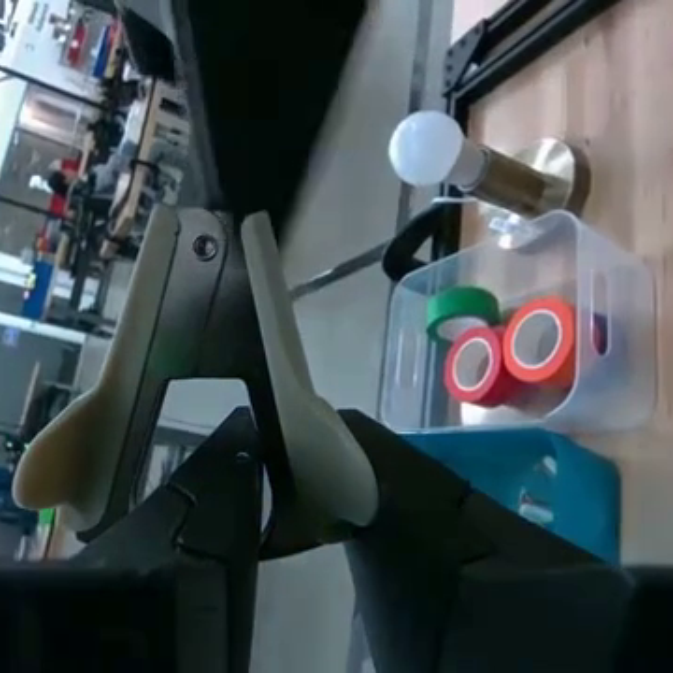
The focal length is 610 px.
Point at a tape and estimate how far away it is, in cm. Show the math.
Location: (462, 309)
Edges: (426, 324), (496, 297)
Span in pixels = √((496 − 426)² + (324 − 297)²) = 75 px
True span ≈ 6.2 cm
Depth = focal length × true span ÷ span in pixels = 610 × 6.2 ÷ 75 = 50.4 cm
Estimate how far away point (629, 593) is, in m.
0.035
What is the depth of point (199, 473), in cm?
7.8
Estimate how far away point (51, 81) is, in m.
4.135
